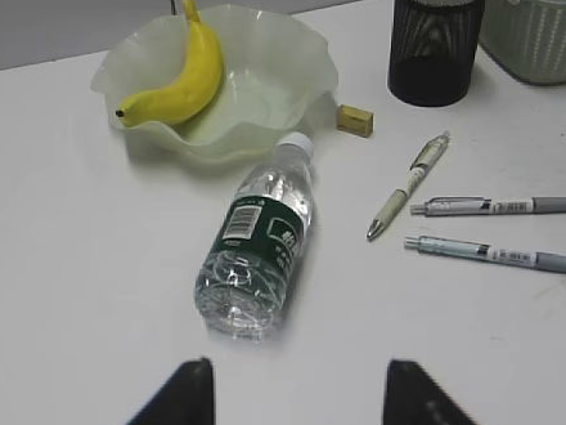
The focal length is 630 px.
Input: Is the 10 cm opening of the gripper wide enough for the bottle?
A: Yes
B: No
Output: A
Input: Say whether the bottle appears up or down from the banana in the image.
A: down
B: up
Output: A
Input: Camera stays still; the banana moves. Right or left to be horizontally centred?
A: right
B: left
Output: A
